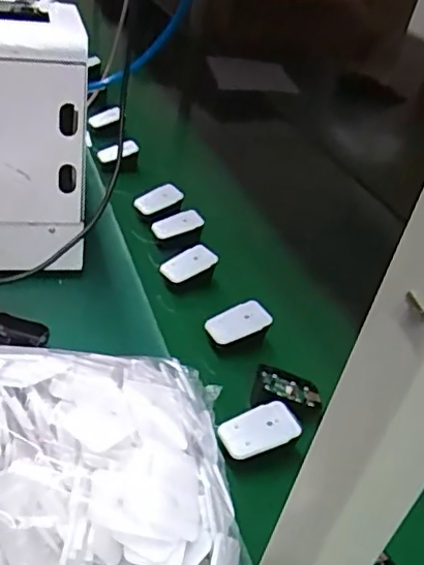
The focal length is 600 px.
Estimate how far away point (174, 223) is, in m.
0.843
